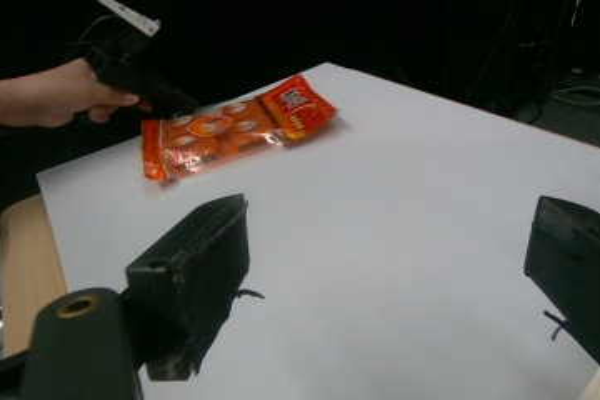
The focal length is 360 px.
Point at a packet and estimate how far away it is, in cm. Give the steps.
Location: (235, 129)
Edges: (142, 156), (325, 101)
Size in pixels = √((325 - 142)² + (156 - 101)²) = 191 px
Real size ≈ 25.4 cm
Distance = focal length × real size / size in pixels = 360 × 25.4 / 191 = 47.9 cm
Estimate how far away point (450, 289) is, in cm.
27.9
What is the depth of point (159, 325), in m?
0.065
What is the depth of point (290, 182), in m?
0.412
